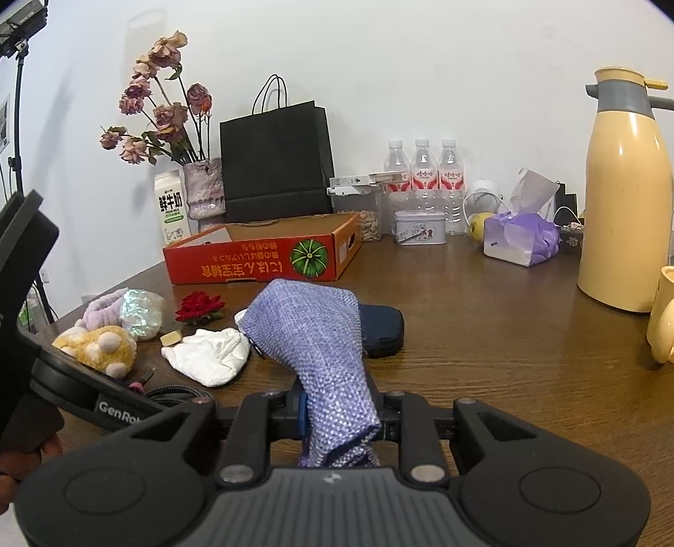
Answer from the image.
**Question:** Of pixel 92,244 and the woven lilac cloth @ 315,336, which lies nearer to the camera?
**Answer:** The woven lilac cloth @ 315,336 is closest.

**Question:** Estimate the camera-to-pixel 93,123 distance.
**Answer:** 881 mm.

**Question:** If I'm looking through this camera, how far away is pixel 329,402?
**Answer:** Approximately 96 mm.

